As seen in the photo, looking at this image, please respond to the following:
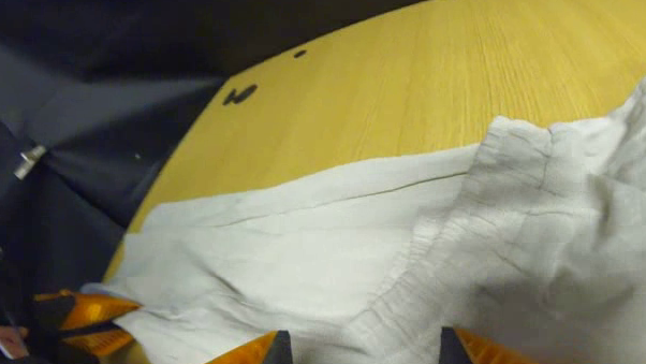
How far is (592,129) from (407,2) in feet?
1.367

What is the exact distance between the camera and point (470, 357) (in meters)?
0.107

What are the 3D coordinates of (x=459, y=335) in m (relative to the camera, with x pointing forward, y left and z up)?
(0.129, -0.059, -0.077)

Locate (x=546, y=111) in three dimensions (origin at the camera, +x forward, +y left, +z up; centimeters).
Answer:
(21.8, -17.0, 6.4)

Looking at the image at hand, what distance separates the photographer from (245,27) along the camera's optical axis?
54.2 cm

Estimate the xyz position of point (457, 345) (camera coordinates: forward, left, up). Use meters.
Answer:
(0.121, -0.055, -0.078)

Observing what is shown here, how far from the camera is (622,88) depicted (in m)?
0.184

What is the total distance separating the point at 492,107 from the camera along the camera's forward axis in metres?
0.254

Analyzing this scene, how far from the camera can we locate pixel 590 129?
174 millimetres

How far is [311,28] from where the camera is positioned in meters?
0.546

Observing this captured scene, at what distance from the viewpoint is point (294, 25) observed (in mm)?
539

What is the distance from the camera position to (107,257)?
68.3cm

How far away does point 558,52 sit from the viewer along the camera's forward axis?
0.810ft
